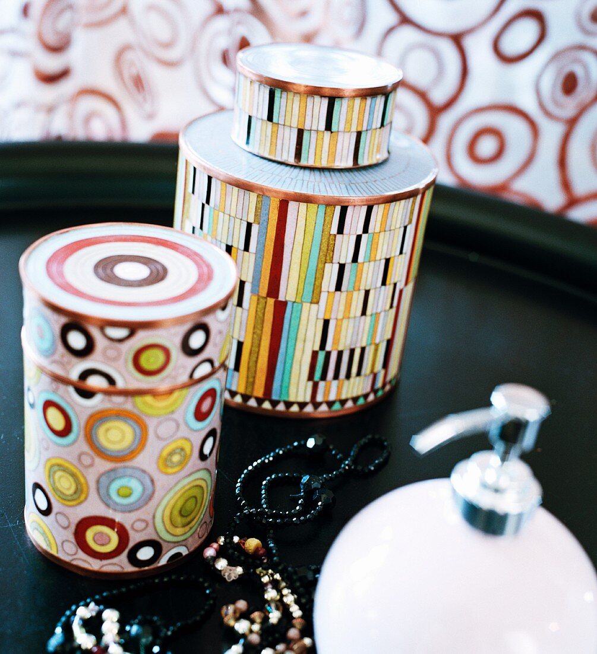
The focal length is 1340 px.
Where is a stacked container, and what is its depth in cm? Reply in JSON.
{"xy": [310, 227], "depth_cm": 56.7}
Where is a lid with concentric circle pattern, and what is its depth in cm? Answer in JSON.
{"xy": [127, 274], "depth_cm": 49.0}
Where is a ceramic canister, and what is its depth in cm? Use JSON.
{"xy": [122, 393], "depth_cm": 47.1}
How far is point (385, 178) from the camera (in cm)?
58.5
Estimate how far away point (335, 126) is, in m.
0.571
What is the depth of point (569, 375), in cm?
66.3
